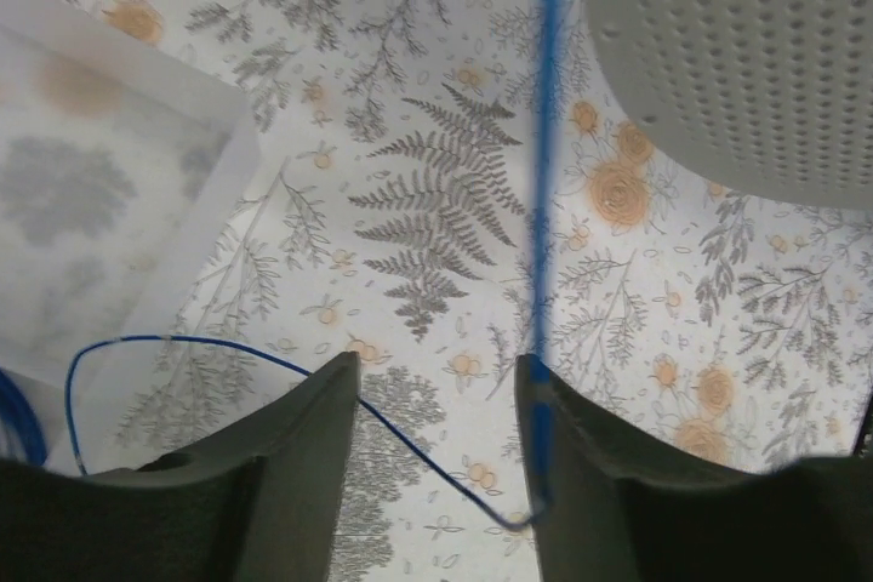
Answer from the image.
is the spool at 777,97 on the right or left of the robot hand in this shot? Right.
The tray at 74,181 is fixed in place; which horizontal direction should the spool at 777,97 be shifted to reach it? Left.
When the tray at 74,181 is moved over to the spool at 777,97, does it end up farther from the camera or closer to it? Closer.
